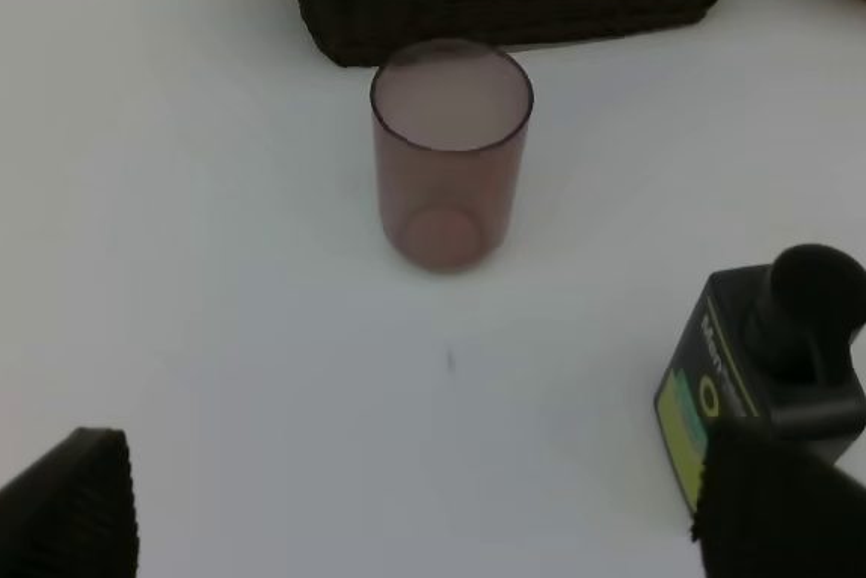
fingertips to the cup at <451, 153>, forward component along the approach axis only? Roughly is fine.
23 centimeters
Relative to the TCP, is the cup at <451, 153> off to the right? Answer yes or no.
yes
